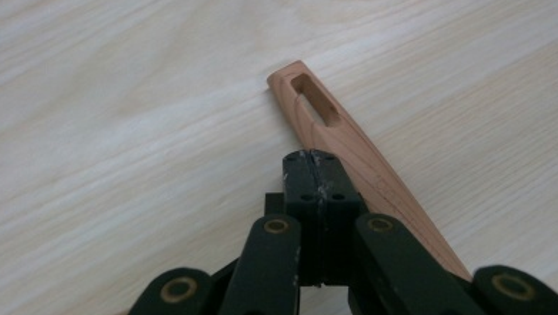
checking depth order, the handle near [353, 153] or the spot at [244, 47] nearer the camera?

handle near [353, 153]

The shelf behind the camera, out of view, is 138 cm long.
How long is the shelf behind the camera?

138 cm

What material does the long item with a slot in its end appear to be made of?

Wood, or wood-look plastic

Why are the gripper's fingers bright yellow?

They aren't yellow; they're black.

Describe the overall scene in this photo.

A black robotic gripper reaches in from the bottom of the view over a pale surface with a wood-grain look. Beneath and beyond its closed fingers lies a long brown piece with a slot near its end, resting diagonally. The rest of the surface in view looks mostly empty.

